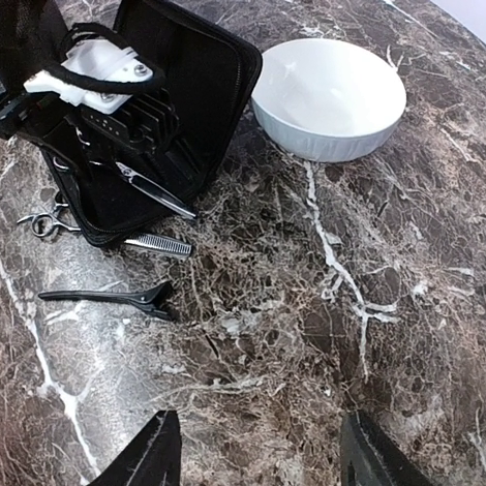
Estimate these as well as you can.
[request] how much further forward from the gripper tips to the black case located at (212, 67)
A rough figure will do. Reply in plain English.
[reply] Close to 210 mm.
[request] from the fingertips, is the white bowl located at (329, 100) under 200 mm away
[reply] Nope
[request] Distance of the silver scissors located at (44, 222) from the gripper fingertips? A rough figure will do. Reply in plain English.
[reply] 271 mm, roughly.
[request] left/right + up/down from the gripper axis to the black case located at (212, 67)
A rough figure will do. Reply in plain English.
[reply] To line the gripper up with the black case located at (212, 67) in its own frame, it should move 36 mm to the left and 106 mm up.
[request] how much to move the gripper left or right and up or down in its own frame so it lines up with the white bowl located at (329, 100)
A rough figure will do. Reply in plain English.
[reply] Shift 58 mm to the right and 80 mm up.
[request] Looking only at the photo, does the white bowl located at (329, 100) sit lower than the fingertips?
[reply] Nope.
